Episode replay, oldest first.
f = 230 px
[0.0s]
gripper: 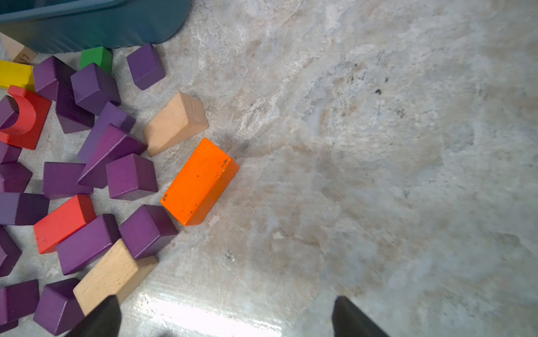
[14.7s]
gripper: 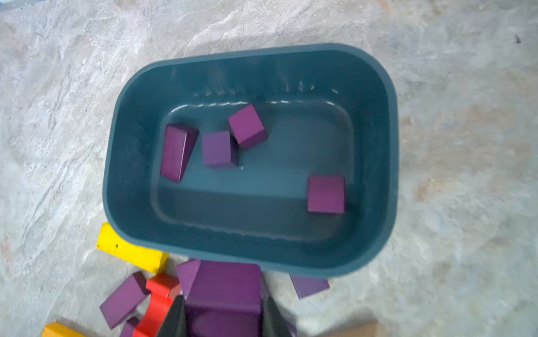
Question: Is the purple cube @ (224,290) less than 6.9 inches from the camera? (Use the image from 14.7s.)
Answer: Yes.

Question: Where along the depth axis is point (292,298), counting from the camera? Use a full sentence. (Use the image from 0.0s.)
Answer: The camera's distance to point (292,298) comes out to 7.6 inches.

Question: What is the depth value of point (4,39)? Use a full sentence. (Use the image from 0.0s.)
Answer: The camera sees point (4,39) at a depth of 10.4 inches.

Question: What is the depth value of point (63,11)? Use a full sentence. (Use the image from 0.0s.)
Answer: The distance between the lens and point (63,11) is 6.9 inches.

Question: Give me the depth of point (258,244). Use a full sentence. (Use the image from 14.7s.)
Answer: The camera sees point (258,244) at a depth of 8.4 inches.

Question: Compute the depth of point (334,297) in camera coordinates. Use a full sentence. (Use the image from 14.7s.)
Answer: The estimated depth of point (334,297) from the camera is 8.3 inches.

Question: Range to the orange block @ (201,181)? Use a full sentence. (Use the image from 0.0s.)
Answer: The camera's distance to the orange block @ (201,181) comes out to 7.4 inches.

